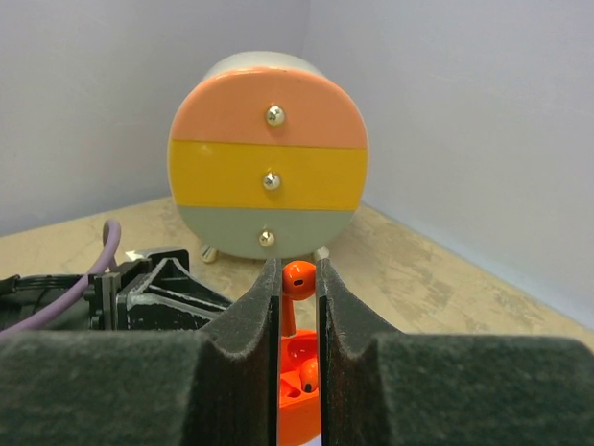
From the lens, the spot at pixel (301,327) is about 42.2 centimeters away.
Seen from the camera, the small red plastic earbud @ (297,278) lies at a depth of 14.4 centimeters.
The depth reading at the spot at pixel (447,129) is 57.3 centimeters.
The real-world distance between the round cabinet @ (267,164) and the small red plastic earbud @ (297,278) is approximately 29.5 centimeters.
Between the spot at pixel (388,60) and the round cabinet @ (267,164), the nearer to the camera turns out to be the round cabinet @ (267,164).
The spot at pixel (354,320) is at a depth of 8.5 centimeters.
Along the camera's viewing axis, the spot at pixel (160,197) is 69.6 centimeters out.
